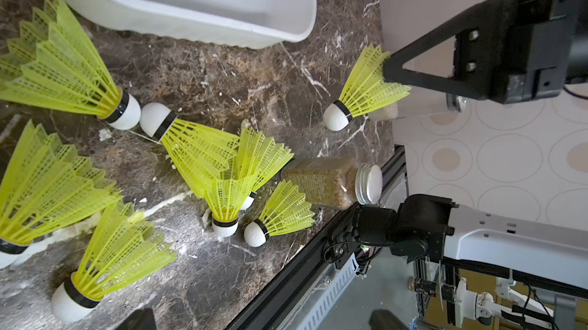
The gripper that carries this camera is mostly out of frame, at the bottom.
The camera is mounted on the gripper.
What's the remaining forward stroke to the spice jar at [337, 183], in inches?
7.5in
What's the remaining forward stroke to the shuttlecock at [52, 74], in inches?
3.3in
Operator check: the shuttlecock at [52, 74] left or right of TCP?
left
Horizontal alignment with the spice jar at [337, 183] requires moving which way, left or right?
right
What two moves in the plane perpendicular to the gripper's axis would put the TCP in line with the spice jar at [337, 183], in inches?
right 3.4in, then down 1.9in
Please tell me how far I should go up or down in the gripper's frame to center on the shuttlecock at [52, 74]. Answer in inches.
up 2.8in
